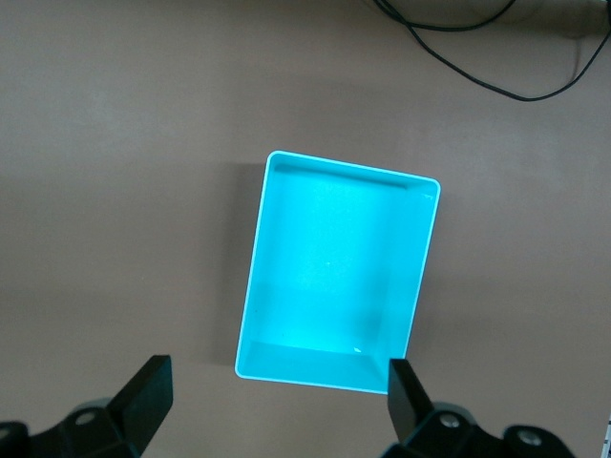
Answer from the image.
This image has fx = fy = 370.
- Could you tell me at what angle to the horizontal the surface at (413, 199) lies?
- Around 83°
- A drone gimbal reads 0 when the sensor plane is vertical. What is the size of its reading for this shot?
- Around 82°
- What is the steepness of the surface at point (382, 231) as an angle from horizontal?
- Around 1°
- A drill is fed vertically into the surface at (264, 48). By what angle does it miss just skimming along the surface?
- Around 90°
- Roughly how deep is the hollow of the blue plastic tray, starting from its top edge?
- Around 9.8 cm
